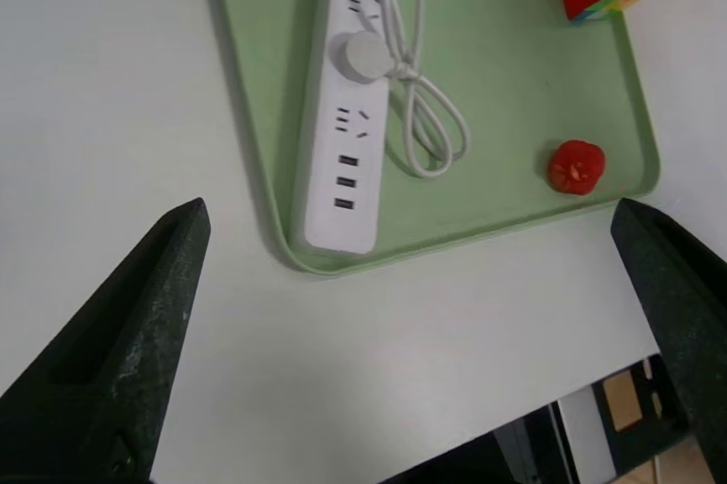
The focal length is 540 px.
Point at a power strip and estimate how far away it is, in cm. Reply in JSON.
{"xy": [342, 137], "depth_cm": 35.0}
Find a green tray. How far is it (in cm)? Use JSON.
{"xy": [536, 75], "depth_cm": 47.3}
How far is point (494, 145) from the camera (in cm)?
44.3
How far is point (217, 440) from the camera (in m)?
0.322
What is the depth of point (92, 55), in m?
0.322
